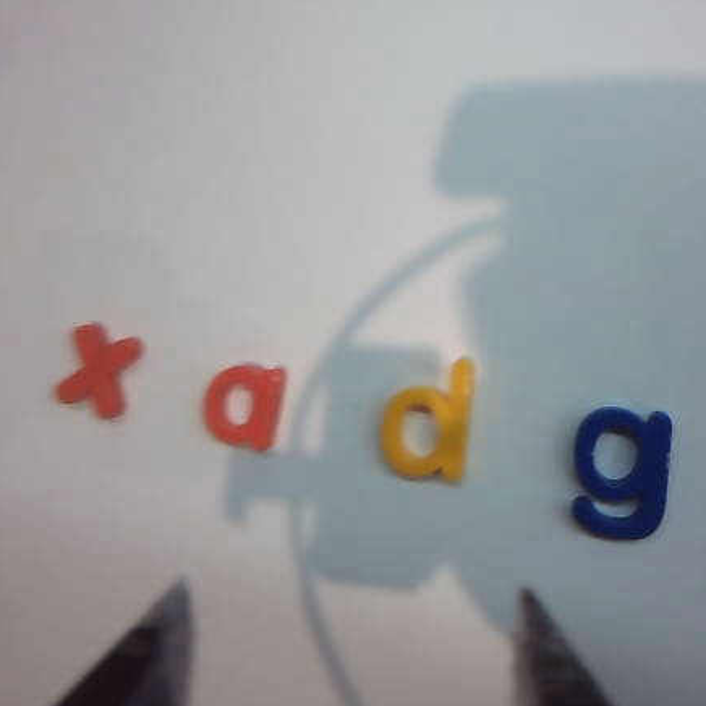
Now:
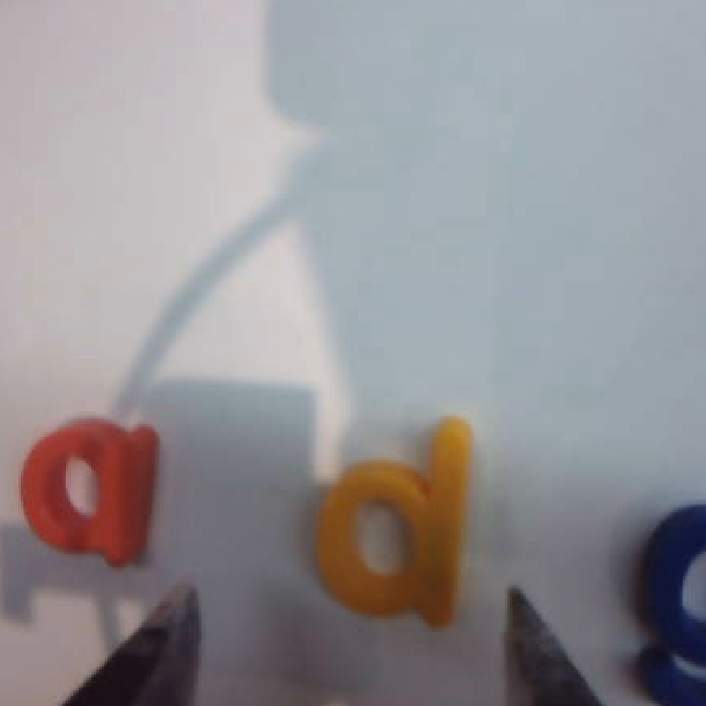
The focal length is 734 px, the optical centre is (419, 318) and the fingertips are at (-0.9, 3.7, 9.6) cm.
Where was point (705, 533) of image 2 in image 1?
[607, 420]
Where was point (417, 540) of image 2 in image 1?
[441, 431]
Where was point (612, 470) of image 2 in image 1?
[556, 389]
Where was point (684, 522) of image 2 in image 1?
[595, 415]
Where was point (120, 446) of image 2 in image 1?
[264, 378]
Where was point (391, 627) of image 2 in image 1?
[422, 488]
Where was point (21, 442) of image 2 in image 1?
[202, 379]
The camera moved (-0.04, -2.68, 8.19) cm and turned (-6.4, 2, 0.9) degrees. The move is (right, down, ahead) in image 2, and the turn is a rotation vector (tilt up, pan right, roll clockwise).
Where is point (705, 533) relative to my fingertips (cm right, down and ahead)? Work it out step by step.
In image 1: (607, 420)
Lens distortion: small
Corrected for the turn = (607, 420) rotated by (6.4, -2, -0.9) degrees = (579, 334)
Parallax in y = 334 − 533 = -199 px
Pixels from centre = 334 − 318 = 16 px
Depth = (focal length × move down − pixels from centre × move ahead) / parallax = (734 × (-2.68) − 16 × 8.19) / (-199) = (-1967.12 − 131.04) / (-199) = -2098.16 / (-199) = 10.5 cm
Right of the camera = (x − centre x) × depth / focal length = (705 − 419) × 10.5 / 734 = 4.1 cm
Down from the camera = (y − centre y) × depth / focal length = (533 − 318) × 10.5 / 734 = 3.1 cm
From the fingertips = (right, down, depth) − fingertips = (4.1, 3.1, 10.5) − (-0.9, 3.7, 9.6) = (5.0, -0.6, 0.9) cm
If I closed now, would that point be between the fingertips? maybe
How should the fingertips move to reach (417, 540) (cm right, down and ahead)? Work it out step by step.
In image 1: (441, 431)
Lens distortion: small
Corrected for the turn = (441, 431) rotated by (6.4, -2, -0.9) degrees = (416, 348)
Parallax in y = 348 − 540 = -192 px
Pixels from centre = 348 − 318 = 30 px
Depth = (focal length × move down − pixels from centre × move ahead) / parallax = (734 × (-2.68) − 30 × 8.19) / (-192) = (-1967.12 − 245.7) / (-192) = -2212.82 / (-192) = 11.5 cm
Right of the camera = (x − centre x) × depth / focal length = (417 − 419) × 11.5 / 734 = 0.0 cm
Down from the camera = (y − centre y) × depth / focal length = (540 − 318) × 11.5 / 734 = 3.5 cm
From the fingertips = (right, down, depth) − fingertips = (0.0, 3.5, 11.5) − (-0.9, 3.7, 9.6) = (0.9, -0.2, 1.9) cm
If I closed now, would that point be between the fingertips? no
